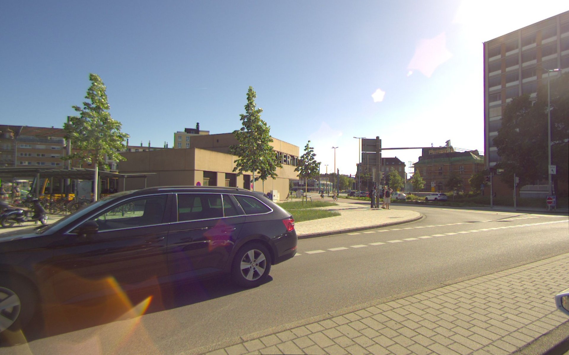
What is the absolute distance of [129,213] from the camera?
3.61m

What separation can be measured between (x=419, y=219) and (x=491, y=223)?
290cm

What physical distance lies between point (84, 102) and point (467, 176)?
266 feet

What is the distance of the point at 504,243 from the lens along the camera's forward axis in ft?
24.5

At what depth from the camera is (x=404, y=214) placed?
15662 mm

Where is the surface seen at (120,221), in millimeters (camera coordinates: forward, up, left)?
(3478, -481, 1983)

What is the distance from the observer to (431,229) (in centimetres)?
1012

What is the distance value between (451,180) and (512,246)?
50670mm

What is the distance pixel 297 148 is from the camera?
1696 inches

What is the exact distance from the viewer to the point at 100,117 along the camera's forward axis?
11.1 meters

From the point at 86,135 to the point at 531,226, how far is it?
16.8 metres

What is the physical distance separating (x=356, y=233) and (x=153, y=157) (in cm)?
2089

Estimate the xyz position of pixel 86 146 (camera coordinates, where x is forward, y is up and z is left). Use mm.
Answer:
(11338, 1223, 7778)

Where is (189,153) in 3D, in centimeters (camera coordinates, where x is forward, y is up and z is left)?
(2342, 201, 782)

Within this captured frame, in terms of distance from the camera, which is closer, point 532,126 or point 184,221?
point 184,221

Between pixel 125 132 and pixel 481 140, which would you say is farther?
pixel 481 140

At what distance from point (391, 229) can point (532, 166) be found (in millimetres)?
46347

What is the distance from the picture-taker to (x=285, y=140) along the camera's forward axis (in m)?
39.2

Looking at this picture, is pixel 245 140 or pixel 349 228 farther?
pixel 245 140

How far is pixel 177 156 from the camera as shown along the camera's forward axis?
2381 cm

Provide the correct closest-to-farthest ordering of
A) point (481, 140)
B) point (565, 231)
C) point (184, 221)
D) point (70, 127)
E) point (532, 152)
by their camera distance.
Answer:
point (184, 221) < point (565, 231) < point (70, 127) < point (532, 152) < point (481, 140)

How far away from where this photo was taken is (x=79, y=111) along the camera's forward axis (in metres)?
11.0

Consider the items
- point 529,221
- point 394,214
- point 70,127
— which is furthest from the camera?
point 394,214
